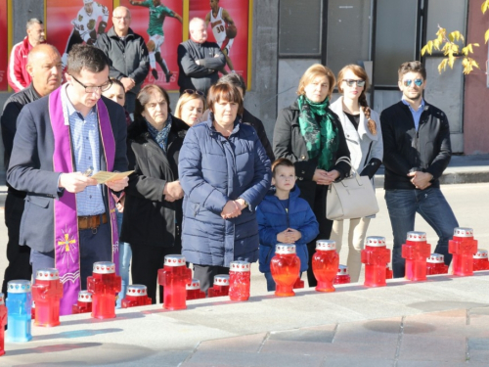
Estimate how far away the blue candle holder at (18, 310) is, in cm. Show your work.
Endpoints: (18, 279), (18, 342)
Physical size ≈ 33.7 cm
Size in pixels = 342 − 279 = 63 px
Focal length ≈ 1370 px
Depth = focal length × physical size / size in pixels = 1370 × 33.7 / 63 = 732.8 cm
